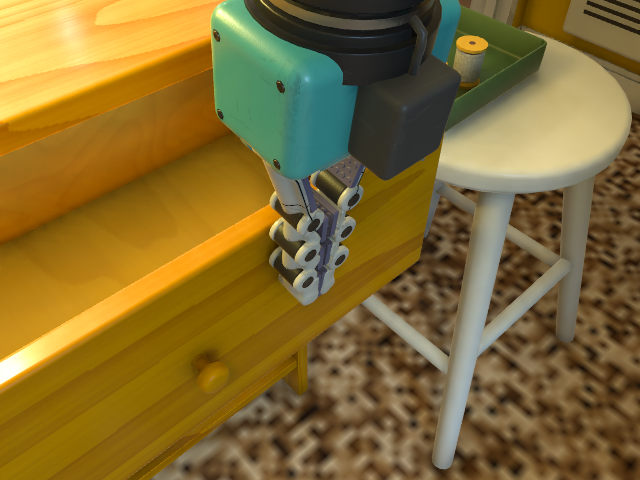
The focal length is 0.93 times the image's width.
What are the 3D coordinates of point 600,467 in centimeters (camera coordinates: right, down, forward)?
(38.2, 31.0, 81.0)

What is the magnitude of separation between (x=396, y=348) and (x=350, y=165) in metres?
0.699

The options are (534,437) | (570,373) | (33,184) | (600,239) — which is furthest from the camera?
(600,239)

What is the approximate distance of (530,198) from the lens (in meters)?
1.184

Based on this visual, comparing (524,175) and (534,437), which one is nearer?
(524,175)

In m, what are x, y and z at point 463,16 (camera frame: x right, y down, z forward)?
(0.168, -0.261, 0.696)

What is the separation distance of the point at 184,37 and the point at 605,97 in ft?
1.488

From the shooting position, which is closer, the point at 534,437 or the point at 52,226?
the point at 52,226

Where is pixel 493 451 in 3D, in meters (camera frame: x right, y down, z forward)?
(0.240, 0.293, 0.823)

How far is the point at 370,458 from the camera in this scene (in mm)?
814

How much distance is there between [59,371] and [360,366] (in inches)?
27.16

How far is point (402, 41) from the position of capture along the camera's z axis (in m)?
0.192

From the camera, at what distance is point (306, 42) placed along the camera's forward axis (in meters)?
0.187

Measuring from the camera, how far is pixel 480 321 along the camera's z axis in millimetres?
664

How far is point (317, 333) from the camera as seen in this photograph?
421 millimetres

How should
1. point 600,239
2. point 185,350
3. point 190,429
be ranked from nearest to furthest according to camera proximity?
point 185,350, point 190,429, point 600,239

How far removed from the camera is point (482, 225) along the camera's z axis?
0.600m

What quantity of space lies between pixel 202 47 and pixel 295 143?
8.86 inches

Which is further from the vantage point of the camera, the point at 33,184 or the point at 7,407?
the point at 33,184

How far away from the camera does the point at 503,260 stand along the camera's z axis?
3.506 feet

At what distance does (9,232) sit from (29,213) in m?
0.021

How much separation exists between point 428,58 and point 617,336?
89.8 cm

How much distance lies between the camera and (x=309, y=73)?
0.183 metres
